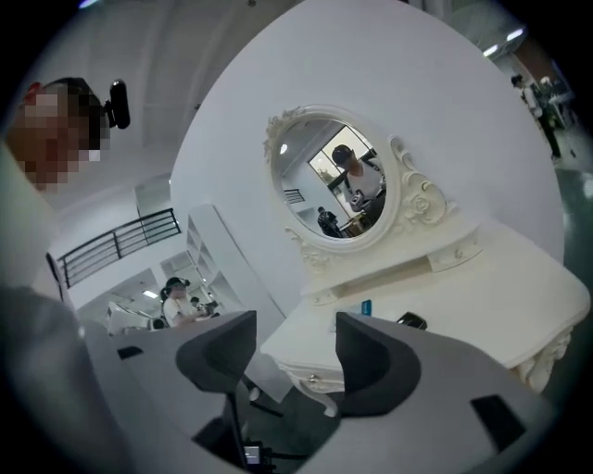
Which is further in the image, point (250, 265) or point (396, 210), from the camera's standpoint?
point (250, 265)

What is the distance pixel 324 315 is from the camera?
530 mm

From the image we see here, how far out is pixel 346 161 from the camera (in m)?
0.482

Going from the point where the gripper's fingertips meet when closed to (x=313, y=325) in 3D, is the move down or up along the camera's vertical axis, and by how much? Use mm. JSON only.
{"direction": "down", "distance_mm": 280}

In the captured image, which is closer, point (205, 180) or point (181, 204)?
point (205, 180)

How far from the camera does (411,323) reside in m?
0.227

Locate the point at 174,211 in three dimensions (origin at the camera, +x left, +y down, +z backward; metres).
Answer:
(2.663, -0.679, -2.525)

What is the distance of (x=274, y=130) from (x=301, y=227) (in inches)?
18.69

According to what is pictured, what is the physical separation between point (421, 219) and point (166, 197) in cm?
420.1

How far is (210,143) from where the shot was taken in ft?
3.078

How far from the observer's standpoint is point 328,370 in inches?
11.32

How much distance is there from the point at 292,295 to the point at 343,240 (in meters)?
0.654

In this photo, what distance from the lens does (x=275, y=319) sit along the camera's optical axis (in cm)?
116.5

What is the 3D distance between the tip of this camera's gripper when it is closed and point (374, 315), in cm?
38.7

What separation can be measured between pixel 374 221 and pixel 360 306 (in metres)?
0.319

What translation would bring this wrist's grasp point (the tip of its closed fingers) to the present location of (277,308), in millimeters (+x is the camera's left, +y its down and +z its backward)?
(149, 567, -1115)

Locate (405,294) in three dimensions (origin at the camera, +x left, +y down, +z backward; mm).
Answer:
(-331, 158, -340)

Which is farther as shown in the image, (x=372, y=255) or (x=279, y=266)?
(x=279, y=266)

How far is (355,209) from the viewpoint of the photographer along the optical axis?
1.771 feet

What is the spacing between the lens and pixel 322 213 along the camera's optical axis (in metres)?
0.636

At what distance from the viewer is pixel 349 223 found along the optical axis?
572mm

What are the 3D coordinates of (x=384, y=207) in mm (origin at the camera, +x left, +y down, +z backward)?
(-322, -123, -446)

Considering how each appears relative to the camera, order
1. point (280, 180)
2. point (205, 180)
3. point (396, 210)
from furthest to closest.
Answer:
1. point (205, 180)
2. point (280, 180)
3. point (396, 210)

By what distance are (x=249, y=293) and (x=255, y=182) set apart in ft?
2.887

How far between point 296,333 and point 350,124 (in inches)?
32.42

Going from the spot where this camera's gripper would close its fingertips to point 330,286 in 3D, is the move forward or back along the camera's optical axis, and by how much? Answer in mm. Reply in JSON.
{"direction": "forward", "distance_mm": 447}

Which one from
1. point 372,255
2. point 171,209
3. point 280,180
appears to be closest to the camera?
point 372,255
